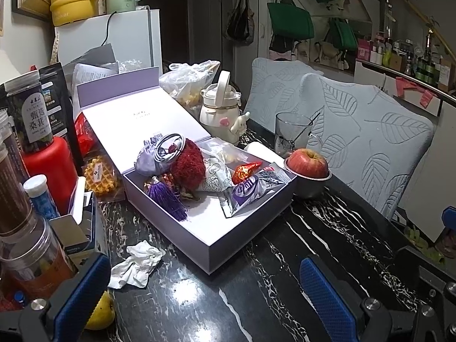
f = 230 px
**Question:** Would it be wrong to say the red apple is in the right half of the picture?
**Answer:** No

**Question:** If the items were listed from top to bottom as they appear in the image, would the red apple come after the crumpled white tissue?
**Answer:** No

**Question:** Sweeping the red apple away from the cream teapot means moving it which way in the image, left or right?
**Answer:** Right

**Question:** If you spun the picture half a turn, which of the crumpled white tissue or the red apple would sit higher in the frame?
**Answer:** The crumpled white tissue

